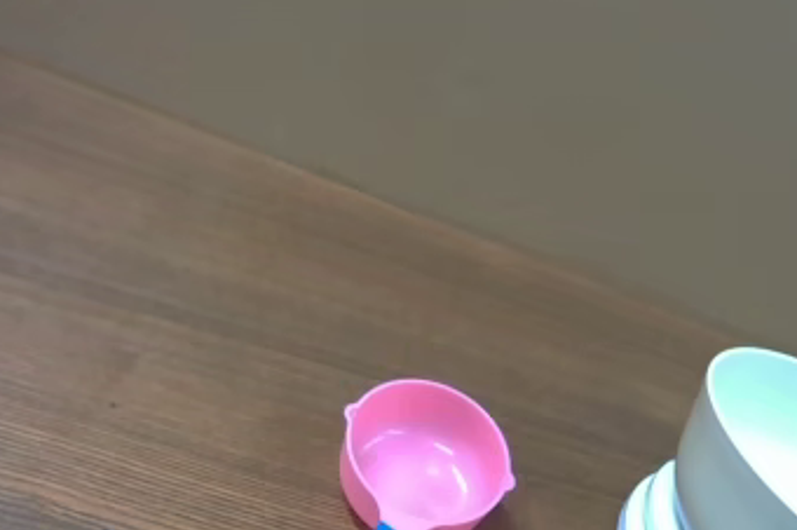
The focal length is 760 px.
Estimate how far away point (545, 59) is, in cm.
56.6
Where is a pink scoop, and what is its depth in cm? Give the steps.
Location: (425, 456)
Edge pixels: (357, 515), (477, 405)
Size in the image = √((477 - 357)² + (515 - 405)²) = 163 px
Actual size ≈ 7.8 cm
Distance = focal length · actual size / size in the image = 760 · 7.8 / 163 = 36.4 cm
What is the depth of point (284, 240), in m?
0.497
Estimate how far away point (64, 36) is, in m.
0.550
